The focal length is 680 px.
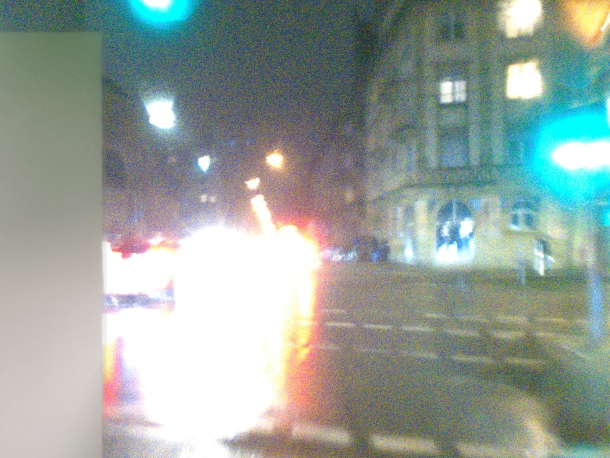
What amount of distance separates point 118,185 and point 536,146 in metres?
43.9

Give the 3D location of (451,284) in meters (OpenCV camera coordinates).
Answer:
(8.73, 3.11, 40.31)

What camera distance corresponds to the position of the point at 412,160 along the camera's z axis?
4471 cm

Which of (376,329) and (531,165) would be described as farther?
(531,165)

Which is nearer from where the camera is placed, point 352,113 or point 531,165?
point 531,165

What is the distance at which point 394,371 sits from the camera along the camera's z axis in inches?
289

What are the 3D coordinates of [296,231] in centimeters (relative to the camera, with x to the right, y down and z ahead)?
(-41, 13, 3297)

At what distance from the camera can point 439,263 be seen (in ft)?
127

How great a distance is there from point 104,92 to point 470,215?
5196 cm

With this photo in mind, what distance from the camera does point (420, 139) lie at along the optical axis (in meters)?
41.0

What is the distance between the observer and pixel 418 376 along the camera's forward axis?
22.8ft

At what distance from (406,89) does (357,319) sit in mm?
35772

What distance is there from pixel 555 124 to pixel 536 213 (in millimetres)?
4860

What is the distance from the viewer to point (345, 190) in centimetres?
7613

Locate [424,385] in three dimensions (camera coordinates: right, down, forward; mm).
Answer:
(1169, 1455, 6637)

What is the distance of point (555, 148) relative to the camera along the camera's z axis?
125 feet

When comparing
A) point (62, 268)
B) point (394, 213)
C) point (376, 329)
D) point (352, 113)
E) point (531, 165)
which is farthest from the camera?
point (352, 113)

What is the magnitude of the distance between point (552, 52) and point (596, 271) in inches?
114

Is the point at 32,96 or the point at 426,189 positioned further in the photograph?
the point at 32,96

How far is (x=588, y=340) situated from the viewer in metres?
9.16

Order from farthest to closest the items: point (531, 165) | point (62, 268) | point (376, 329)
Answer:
point (531, 165), point (376, 329), point (62, 268)

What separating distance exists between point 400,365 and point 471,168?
3337 centimetres

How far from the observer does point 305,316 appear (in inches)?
472
